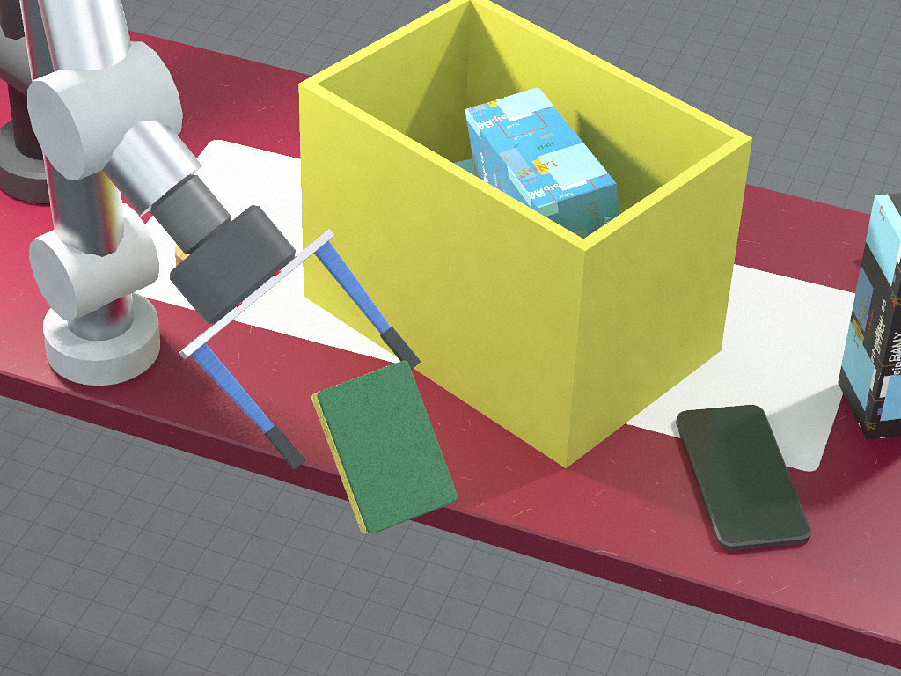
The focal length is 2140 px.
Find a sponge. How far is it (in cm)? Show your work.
Position in the image: (384, 447)
Edge pixels: (358, 376), (411, 518)
Size in pixels = sqrt((411 - 358)**2 + (518 - 376)**2) = 152 px
Actual size ~ 10.3 cm
Depth = focal length * actual size / size in pixels = 2140 * 10.3 / 152 = 145.0 cm
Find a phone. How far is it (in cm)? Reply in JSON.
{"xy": [743, 478], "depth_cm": 167.7}
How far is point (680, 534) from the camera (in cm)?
164.1
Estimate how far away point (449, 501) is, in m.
1.461
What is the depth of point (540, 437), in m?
1.696
